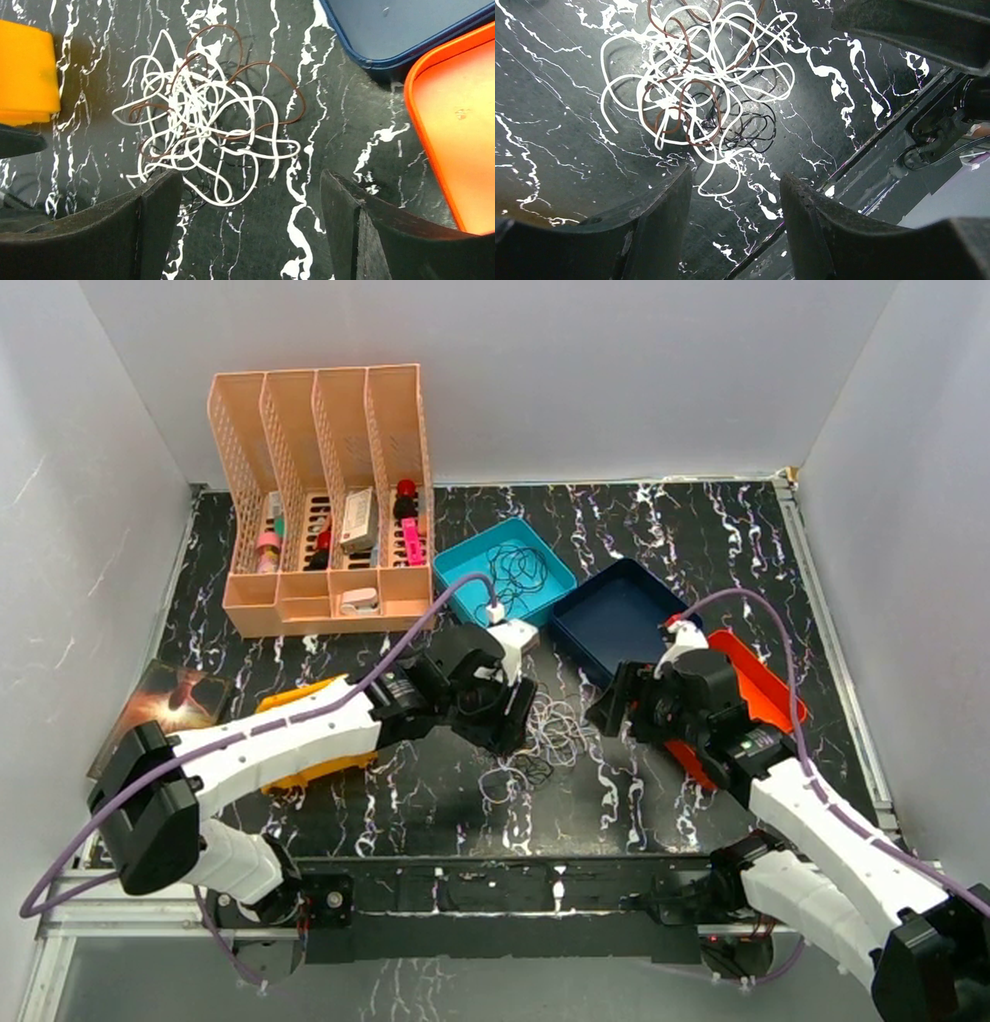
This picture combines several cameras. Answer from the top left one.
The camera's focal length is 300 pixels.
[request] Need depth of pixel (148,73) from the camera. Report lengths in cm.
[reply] 30.9 cm
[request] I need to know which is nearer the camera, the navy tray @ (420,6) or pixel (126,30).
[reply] the navy tray @ (420,6)
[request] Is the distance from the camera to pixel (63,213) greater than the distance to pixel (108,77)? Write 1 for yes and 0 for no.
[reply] 1
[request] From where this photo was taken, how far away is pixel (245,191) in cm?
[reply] 25.6 cm
